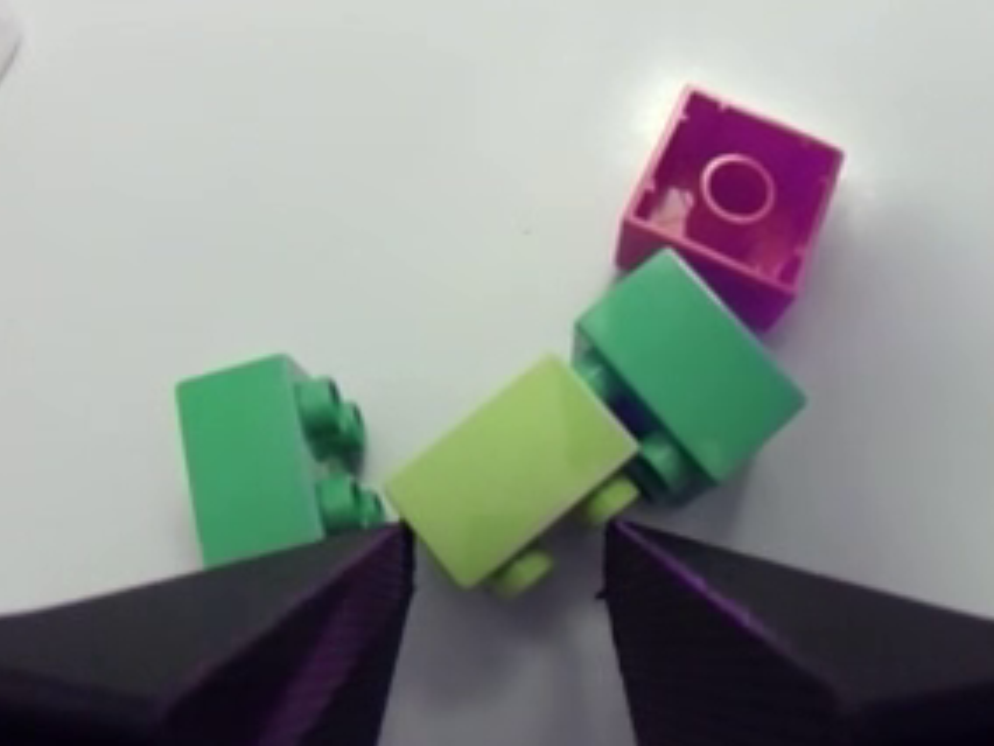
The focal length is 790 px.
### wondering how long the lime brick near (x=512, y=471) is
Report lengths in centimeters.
Roughly 3.1 centimeters.

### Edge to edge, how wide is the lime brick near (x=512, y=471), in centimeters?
Roughly 1.9 centimeters.

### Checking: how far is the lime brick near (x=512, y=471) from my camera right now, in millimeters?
Roughly 106 millimeters.

